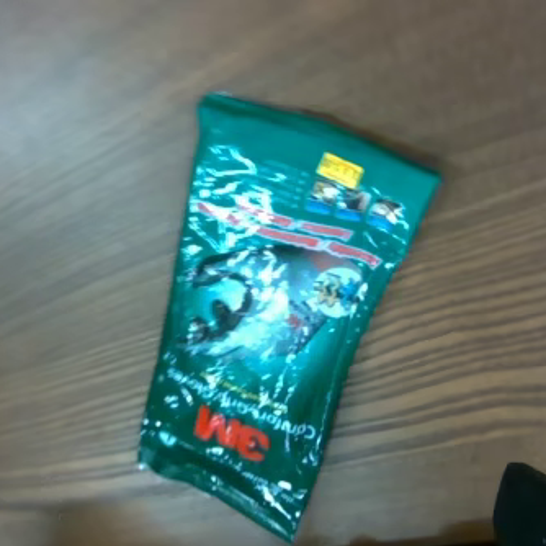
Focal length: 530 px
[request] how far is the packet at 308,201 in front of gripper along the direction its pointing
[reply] 8.7in along the approach axis.
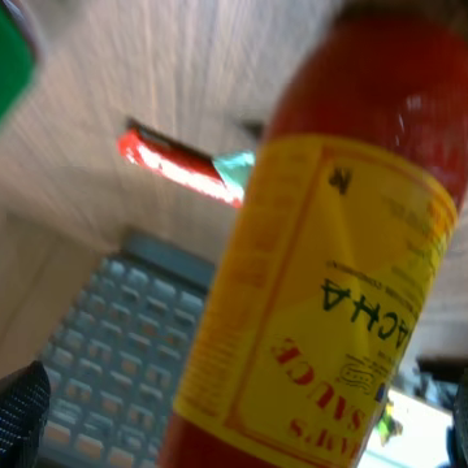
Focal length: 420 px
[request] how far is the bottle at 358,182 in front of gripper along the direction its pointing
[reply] 0.8in along the approach axis.
